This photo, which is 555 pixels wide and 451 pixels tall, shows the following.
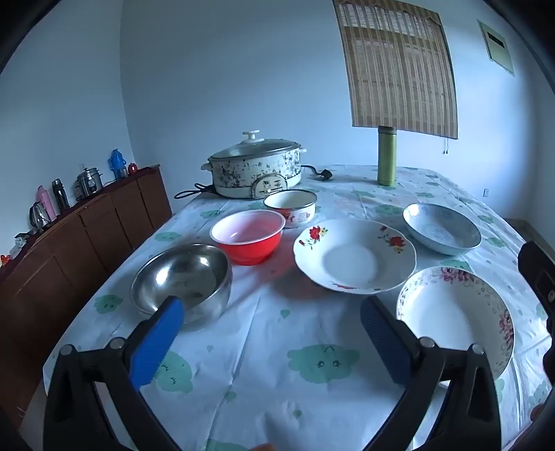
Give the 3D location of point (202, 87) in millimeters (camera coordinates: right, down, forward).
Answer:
(-690, -1494, 1656)

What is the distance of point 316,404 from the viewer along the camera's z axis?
0.13 meters

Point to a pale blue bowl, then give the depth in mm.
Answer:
(442, 228), 328 mm

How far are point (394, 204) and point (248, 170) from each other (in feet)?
1.22

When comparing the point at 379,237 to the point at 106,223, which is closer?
the point at 379,237

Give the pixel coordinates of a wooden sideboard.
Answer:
(80, 236)

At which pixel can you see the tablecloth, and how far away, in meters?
[277, 364], 0.178 meters

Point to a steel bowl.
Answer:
[182, 279]

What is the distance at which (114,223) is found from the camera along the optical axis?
1.62 m

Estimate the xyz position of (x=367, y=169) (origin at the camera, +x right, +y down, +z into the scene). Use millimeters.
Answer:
(378, -269, 747)

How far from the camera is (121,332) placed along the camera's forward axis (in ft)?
0.70

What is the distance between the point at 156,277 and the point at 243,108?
1953 millimetres

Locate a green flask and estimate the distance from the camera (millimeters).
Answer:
(387,156), 532 millimeters

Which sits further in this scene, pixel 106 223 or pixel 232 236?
pixel 106 223

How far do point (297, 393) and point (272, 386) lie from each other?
0.92 inches

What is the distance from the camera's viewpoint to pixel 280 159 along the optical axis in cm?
52.3

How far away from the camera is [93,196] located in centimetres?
139.0

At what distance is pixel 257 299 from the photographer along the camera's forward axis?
0.845 feet

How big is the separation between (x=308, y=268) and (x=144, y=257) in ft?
1.05

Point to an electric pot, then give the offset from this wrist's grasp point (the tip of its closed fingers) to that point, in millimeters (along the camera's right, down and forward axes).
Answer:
(256,168), offset (-36, -207, 384)

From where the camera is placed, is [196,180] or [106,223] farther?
[196,180]

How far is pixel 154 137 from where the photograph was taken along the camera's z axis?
202.9 cm

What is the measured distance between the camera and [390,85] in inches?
52.12
